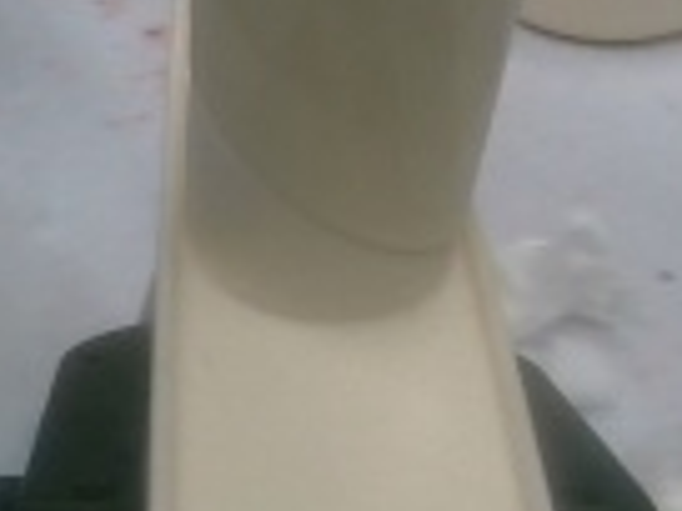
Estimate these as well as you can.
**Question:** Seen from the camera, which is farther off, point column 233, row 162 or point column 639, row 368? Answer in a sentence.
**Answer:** Seen from the camera, of point column 233, row 162 and point column 639, row 368 the further one is point column 639, row 368.

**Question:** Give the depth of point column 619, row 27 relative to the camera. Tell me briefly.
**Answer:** From the lens, point column 619, row 27 is about 286mm away.

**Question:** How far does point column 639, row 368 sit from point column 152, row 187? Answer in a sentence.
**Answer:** The direct distance between point column 152, row 187 and point column 639, row 368 works out to 104mm.

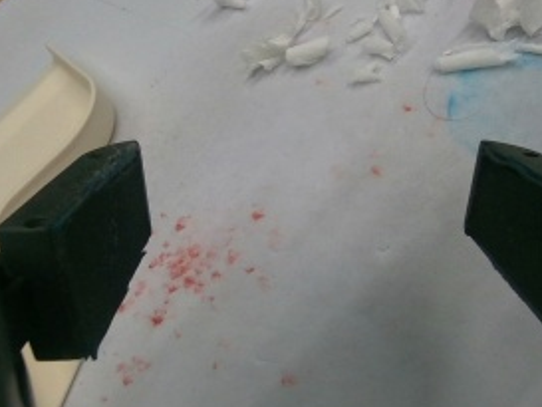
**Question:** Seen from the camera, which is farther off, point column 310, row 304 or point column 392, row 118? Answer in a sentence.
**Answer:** Seen from the camera, of point column 310, row 304 and point column 392, row 118 the further one is point column 392, row 118.

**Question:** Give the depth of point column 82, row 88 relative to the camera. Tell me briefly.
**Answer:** From the lens, point column 82, row 88 is about 227mm away.

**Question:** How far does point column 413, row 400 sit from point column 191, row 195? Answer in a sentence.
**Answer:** The direct distance between point column 191, row 195 and point column 413, row 400 works out to 108mm.

